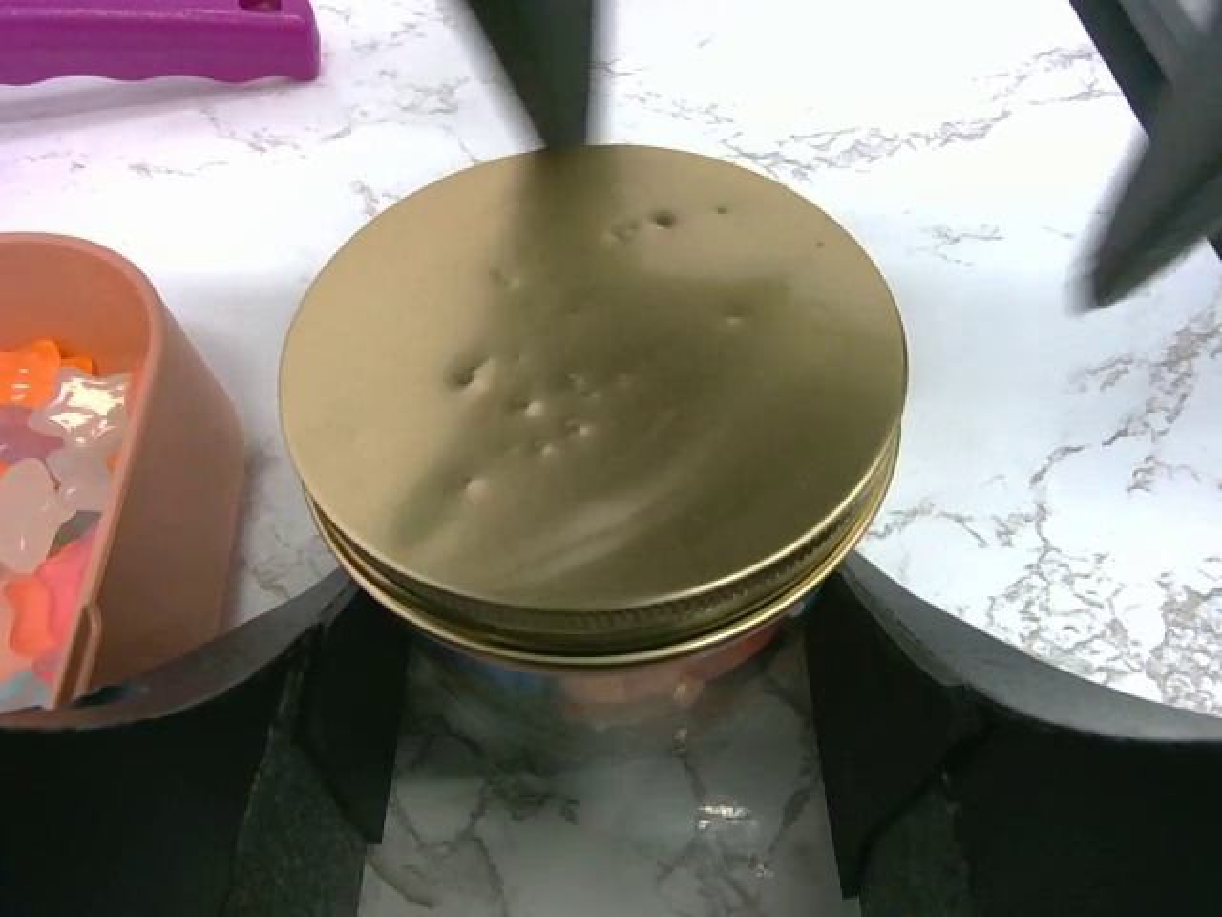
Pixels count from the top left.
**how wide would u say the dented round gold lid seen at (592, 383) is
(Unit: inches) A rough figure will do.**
about 3 inches

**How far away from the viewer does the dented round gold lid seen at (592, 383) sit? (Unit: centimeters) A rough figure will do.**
about 9 centimeters

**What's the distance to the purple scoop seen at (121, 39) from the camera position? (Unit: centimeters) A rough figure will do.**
about 22 centimeters

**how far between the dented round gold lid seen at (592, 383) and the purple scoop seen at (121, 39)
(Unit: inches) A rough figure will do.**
about 9 inches

